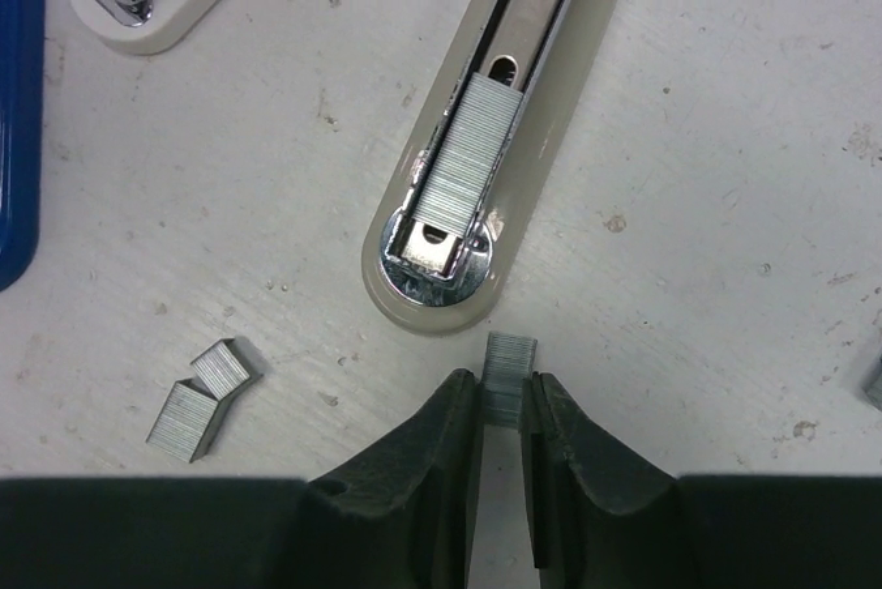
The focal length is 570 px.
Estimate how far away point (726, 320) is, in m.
0.15
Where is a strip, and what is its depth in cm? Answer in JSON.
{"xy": [510, 353], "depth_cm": 15.2}
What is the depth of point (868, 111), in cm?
15.7
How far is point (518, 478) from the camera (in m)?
0.15
